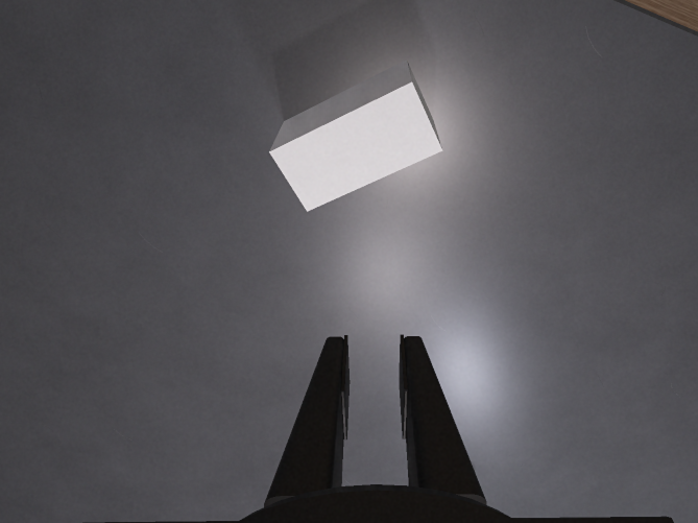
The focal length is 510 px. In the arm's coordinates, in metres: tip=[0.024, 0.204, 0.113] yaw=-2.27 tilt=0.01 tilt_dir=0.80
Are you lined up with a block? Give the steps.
Block: pixel (356, 137)
Going straight down, the gripper lands at: (375, 152)
Error right in the picture ≈ -0.009 m
Error up in the picture ≈ 0.008 m
Picture right, in the arm's axes = (cos(yaw), sin(yaw)) = (cos(-2.27), sin(-2.27)) = (-0.644, -0.765)
Picture up, in the arm's axes = (-sin(yaw), cos(yaw)) = (0.765, -0.644)
Move = error right × picture right + error up × picture up = -0.009 × (-0.644, -0.765) + 0.008 × (0.765, -0.644) = (0.012, 0.002) m
Target = tip + move = (0.024, 0.204) + (0.012, 0.002) = (0.036, 0.206) m
Length of the move = √(0.012² + 0.002²) = 0.012 m
Lined up (within 0.02 m)? 0.012 < 0.02, so yes
